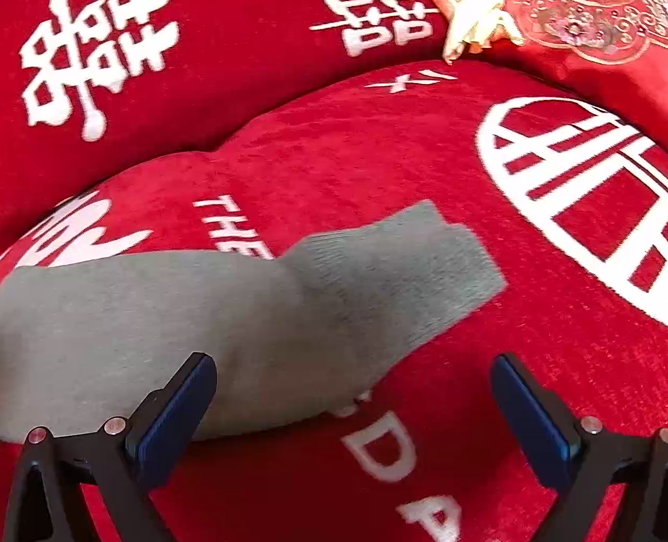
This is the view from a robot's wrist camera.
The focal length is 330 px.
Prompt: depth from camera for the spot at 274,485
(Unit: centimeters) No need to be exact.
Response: Around 12 centimeters

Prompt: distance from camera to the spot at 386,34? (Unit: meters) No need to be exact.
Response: Around 0.33 meters

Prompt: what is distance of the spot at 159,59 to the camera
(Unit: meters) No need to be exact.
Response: Around 0.25 meters

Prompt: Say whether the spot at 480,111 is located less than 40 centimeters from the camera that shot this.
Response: Yes

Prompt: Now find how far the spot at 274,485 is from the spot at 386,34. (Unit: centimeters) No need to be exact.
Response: Around 45 centimeters

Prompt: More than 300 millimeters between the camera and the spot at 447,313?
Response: No

